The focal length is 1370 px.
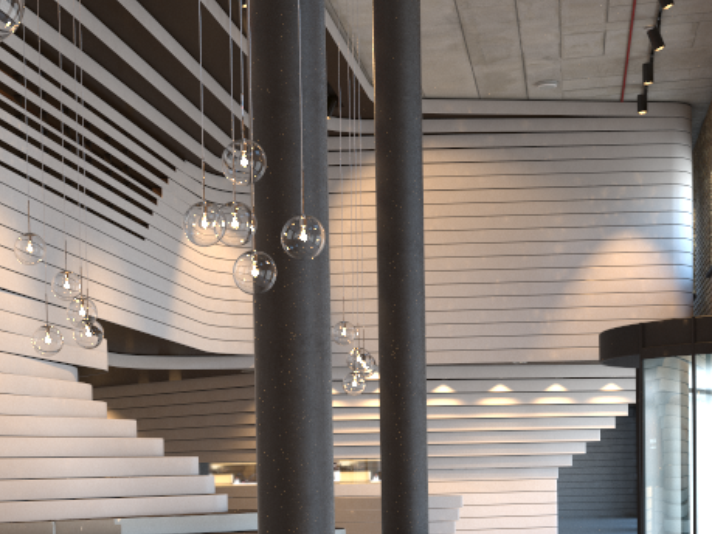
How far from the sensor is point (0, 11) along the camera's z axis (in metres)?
2.79

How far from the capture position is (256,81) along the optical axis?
22.2 feet

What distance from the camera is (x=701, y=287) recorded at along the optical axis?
823 inches

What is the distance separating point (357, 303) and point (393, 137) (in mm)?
7980

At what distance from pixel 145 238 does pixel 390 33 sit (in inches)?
211

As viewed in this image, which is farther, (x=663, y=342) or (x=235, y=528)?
(x=663, y=342)

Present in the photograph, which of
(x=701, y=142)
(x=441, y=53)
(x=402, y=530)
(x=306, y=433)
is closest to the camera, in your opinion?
(x=306, y=433)

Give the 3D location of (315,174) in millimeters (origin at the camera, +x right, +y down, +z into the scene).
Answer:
(-196, -425, 6683)

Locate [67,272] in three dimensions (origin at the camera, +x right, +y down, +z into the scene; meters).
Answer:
(-1.60, 0.02, 7.61)

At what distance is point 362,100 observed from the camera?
18.1 meters

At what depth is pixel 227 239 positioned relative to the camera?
17.4ft

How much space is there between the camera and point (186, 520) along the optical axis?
38.7 feet

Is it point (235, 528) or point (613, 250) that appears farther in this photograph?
point (613, 250)

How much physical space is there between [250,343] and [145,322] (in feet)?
11.1

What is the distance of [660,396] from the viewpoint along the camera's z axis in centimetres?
1483

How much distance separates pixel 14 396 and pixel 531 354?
9.27 meters

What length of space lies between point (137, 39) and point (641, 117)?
813 cm

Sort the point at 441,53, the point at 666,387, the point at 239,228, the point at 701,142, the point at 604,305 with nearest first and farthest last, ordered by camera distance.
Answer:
the point at 239,228 → the point at 666,387 → the point at 441,53 → the point at 604,305 → the point at 701,142

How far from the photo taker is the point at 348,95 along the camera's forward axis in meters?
17.9

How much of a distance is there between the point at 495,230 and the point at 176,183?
460 centimetres

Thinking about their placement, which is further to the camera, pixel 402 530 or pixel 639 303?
pixel 639 303

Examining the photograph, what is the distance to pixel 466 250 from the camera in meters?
19.2

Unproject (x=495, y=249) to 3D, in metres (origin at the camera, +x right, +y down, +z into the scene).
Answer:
(1.88, -0.21, 19.20)
